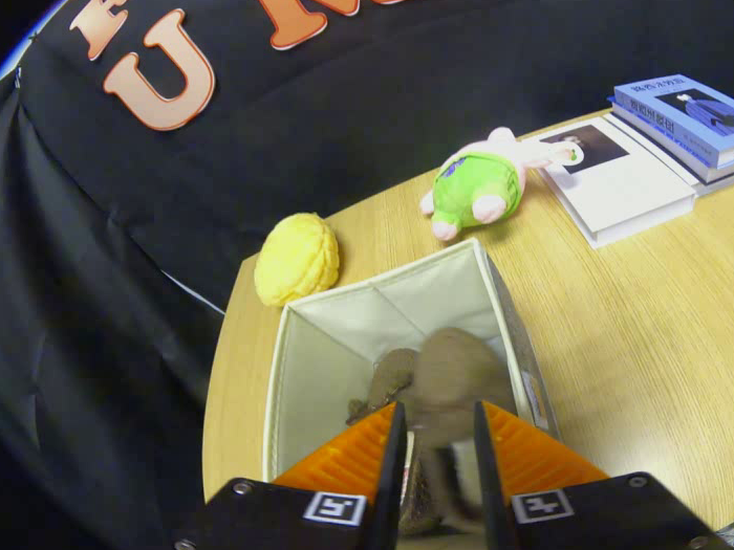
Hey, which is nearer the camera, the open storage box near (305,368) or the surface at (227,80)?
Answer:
the open storage box near (305,368)
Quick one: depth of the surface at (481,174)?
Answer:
0.380 metres
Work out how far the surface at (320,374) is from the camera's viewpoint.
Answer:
0.305 metres
